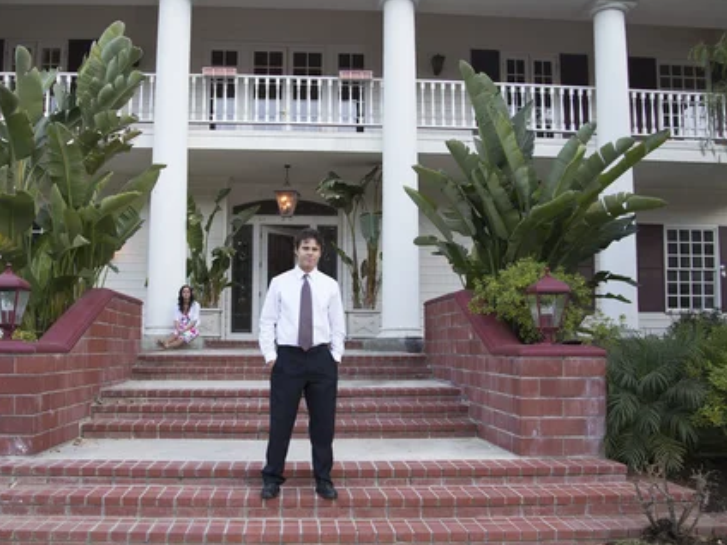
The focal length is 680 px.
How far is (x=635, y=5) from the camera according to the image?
1145 centimetres

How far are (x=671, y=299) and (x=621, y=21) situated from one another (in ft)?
18.5

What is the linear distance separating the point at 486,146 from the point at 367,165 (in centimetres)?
531

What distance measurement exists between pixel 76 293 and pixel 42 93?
1.95 meters

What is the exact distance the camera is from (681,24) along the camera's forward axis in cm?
1245

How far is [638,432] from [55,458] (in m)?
4.67

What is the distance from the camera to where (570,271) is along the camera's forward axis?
6.95 m

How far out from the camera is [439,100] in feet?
43.4

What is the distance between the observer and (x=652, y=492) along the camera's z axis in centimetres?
461

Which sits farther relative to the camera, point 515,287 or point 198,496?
point 515,287

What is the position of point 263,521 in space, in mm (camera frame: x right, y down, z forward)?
(-654, 1626, 4340)

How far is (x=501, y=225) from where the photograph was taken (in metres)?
6.64

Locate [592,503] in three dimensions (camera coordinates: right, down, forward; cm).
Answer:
(160, 162, 480)

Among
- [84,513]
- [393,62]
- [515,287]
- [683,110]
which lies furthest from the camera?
[683,110]

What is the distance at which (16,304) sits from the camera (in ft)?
17.7

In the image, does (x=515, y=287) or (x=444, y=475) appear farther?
(x=515, y=287)

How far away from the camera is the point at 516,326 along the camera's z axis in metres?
6.28

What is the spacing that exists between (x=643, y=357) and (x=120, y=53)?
5900 mm

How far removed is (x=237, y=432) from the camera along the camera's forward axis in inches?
242

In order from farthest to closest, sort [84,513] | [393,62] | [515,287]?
[393,62] > [515,287] > [84,513]

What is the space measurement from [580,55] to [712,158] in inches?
134

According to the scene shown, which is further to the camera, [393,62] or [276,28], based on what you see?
[276,28]

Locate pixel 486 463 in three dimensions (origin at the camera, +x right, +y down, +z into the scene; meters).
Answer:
(0.93, 1.46, 5.19)
